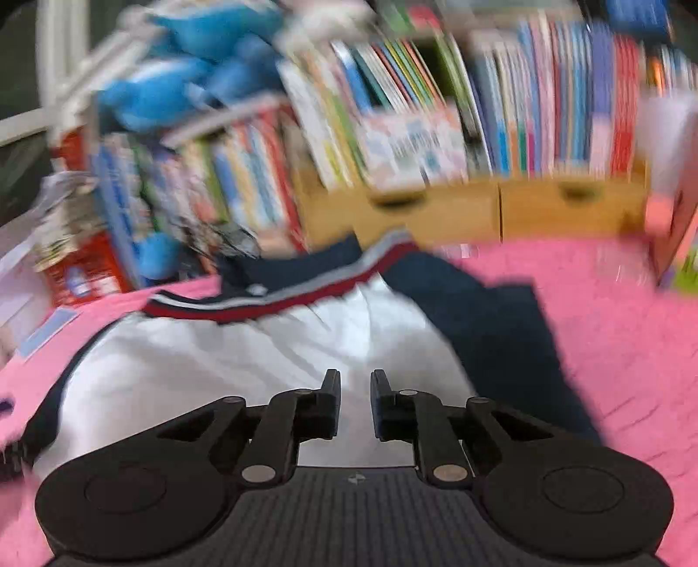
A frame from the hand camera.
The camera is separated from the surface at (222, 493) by 0.048 meters.
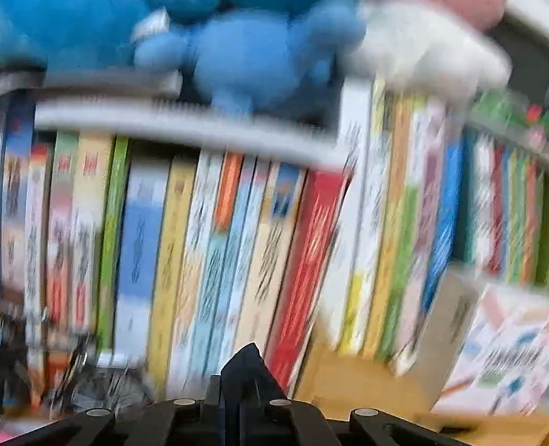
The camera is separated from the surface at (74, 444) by 0.062 meters.
